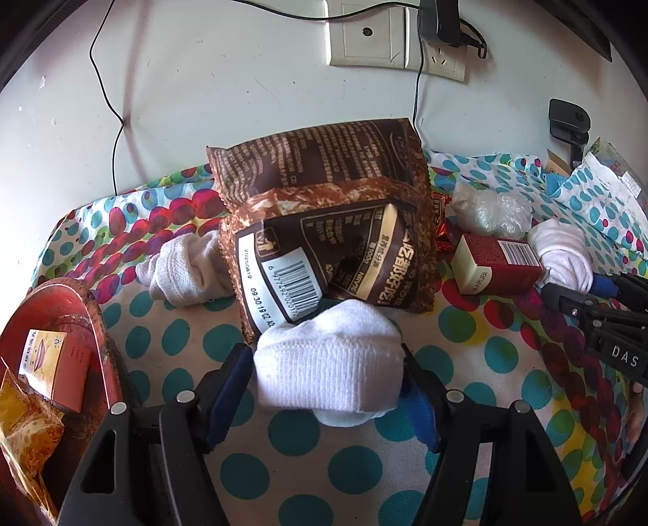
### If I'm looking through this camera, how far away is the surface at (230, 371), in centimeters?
8.5 centimeters

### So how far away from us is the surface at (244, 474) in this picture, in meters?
0.086 meters

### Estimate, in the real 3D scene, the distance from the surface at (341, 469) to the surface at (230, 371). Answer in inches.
2.7 inches

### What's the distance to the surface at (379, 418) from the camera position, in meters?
0.103 meters

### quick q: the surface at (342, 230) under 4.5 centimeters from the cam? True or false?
False

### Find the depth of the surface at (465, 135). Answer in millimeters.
262 millimeters

